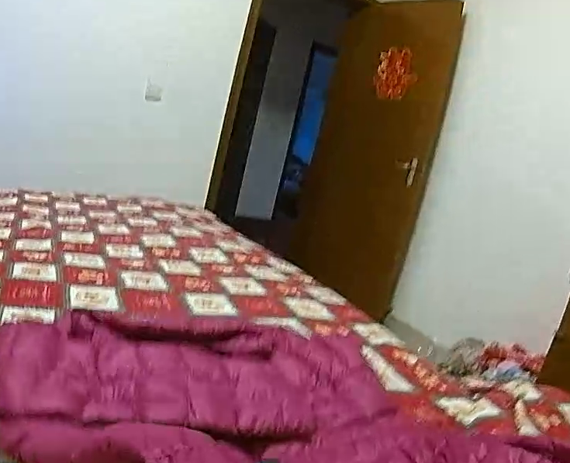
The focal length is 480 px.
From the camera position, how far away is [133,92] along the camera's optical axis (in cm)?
251.8

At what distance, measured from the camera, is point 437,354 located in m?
2.40

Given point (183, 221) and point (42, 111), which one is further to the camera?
point (42, 111)

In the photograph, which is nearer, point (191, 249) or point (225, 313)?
point (225, 313)

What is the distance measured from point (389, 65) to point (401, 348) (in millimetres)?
2509

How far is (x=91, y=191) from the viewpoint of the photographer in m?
2.52

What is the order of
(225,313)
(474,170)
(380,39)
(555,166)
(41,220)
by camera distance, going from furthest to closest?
(380,39) > (474,170) > (555,166) > (41,220) > (225,313)

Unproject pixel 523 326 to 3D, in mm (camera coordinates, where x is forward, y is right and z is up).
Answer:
(2082, 1149, -389)

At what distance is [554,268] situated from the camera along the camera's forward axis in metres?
1.98

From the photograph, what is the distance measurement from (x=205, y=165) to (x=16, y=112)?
1.16 meters

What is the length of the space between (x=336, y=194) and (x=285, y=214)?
1.78 m

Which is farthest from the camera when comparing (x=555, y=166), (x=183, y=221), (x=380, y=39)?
(x=380, y=39)

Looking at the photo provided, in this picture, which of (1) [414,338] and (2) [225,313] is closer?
(2) [225,313]

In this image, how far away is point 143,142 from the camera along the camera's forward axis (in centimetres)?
263.6

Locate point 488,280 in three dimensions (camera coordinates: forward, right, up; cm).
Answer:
(230.7, 103.9, -20.3)

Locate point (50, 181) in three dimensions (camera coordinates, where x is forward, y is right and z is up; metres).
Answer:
(2.371, -1.236, 0.323)

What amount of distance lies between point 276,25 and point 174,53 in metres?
2.23

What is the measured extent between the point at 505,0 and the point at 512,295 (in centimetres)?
164.7

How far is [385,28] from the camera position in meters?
2.97

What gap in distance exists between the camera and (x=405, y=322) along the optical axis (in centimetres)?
277.8

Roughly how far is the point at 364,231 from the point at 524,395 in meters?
2.35

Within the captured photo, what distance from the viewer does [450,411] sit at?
633 millimetres

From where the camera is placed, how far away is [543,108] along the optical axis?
2.11 meters
